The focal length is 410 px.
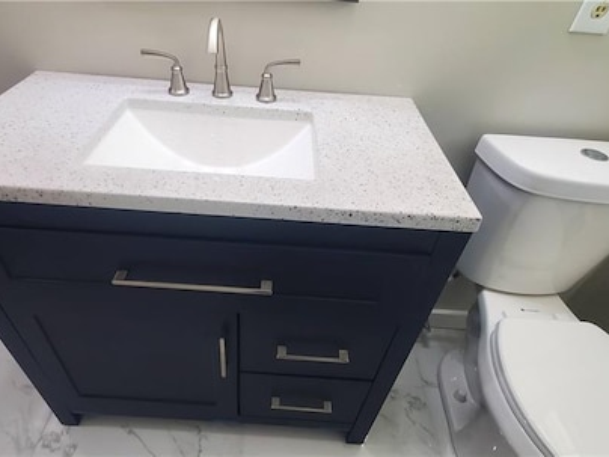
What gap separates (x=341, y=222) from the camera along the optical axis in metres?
0.65

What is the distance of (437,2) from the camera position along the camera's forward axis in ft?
3.12

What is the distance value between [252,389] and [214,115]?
671mm

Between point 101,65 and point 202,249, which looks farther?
point 101,65

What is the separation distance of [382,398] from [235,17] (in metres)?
0.98

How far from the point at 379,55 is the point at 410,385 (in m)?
1.04

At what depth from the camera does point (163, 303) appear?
0.79 metres

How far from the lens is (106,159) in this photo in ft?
2.67

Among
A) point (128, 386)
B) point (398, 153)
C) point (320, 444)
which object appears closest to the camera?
point (398, 153)

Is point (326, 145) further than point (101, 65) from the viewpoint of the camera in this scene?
No

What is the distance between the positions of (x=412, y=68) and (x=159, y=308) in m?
0.83

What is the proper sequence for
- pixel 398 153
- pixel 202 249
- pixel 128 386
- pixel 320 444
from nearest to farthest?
pixel 202 249 < pixel 398 153 < pixel 128 386 < pixel 320 444

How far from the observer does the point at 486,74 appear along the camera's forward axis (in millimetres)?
1049

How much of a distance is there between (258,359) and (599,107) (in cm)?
108

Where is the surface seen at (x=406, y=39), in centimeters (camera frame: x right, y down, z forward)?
(24, -45, 100)

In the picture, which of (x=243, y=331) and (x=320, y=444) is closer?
(x=243, y=331)

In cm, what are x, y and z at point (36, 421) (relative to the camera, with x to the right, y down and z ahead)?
(-78, 56, 115)

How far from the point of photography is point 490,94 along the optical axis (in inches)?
42.6

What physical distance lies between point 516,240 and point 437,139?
1.10ft

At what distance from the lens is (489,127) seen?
1.14m

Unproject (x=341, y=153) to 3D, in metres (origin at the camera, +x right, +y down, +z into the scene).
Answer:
(0.07, -0.15, 0.81)

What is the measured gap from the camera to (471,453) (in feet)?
3.79

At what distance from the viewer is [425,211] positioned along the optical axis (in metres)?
0.65
